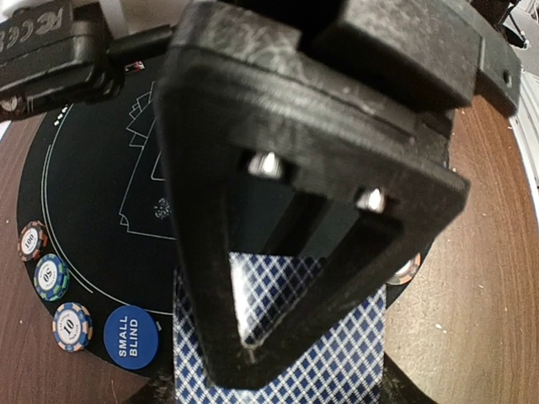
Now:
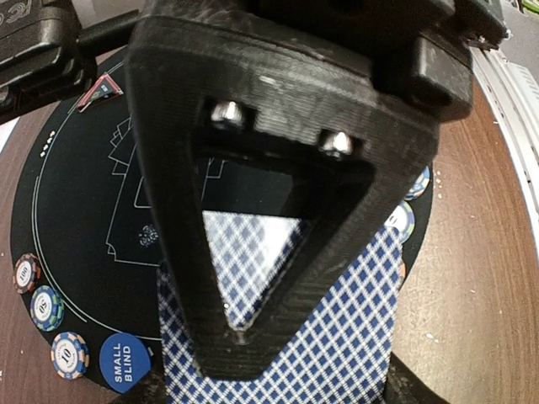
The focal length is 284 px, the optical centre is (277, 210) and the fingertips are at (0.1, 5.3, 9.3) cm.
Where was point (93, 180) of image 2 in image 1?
[108, 150]
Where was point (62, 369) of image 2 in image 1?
[63, 341]
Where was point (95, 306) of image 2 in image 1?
[103, 277]
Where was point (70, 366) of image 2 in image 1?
[72, 338]
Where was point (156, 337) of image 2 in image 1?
[165, 312]
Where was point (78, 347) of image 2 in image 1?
[82, 318]
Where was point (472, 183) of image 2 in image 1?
[485, 183]
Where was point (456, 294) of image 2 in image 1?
[465, 287]
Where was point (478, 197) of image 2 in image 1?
[490, 196]
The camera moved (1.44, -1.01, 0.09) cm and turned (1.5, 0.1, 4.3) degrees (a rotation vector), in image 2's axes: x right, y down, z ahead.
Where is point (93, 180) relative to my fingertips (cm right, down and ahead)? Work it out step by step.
In image 1: (108, 150)
Lens distortion: too large to triangulate
Depth: about 24.7 cm
Right of the camera: about -18.8 cm
Down from the camera: about -3.1 cm
Offset = (right, down, depth) - fingertips = (-18.8, -3.1, 24.7) - (0.1, 5.3, 9.3) = (-18.9, -8.4, 15.4) cm
Between the fingers? no
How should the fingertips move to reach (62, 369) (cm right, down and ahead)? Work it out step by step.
In image 1: (63, 341)
Lens distortion: too large to triangulate
Depth: about 16.1 cm
Right of the camera: about -17.6 cm
Down from the camera: about 13.1 cm
Offset = (right, down, depth) - fingertips = (-17.6, 13.1, 16.1) - (0.1, 5.3, 9.3) = (-17.7, 7.8, 6.8) cm
Between the fingers? no
